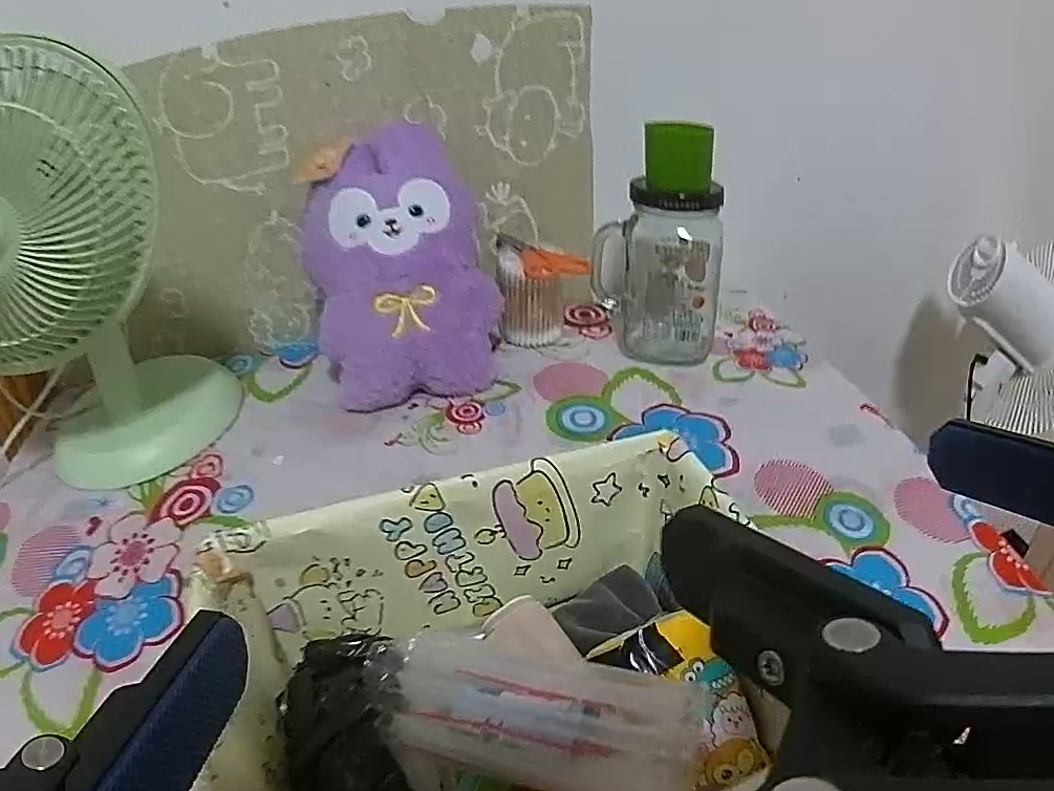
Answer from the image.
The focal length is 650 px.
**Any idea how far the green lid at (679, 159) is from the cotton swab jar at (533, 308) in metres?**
0.172m

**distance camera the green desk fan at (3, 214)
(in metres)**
0.252m

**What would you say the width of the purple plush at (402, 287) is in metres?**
0.129m

